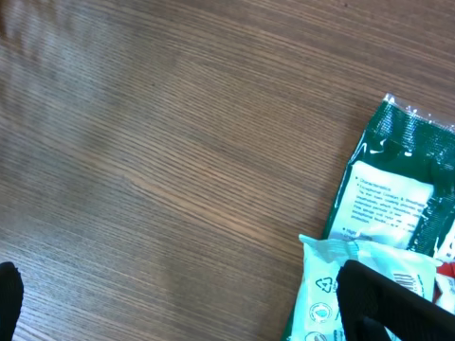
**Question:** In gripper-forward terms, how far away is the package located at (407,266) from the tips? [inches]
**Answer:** ~2.8 inches

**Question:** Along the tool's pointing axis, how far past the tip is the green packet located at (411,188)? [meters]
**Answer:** ~0.104 meters

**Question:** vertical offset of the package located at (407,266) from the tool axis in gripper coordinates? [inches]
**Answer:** 2.4 inches down

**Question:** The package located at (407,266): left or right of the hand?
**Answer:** Right

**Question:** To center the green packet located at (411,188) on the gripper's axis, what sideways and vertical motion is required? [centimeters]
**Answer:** 15.1 centimeters to the right, 2.5 centimeters down

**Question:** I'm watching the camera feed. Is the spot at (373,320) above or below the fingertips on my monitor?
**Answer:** Below

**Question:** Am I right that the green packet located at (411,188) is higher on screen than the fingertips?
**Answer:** Yes

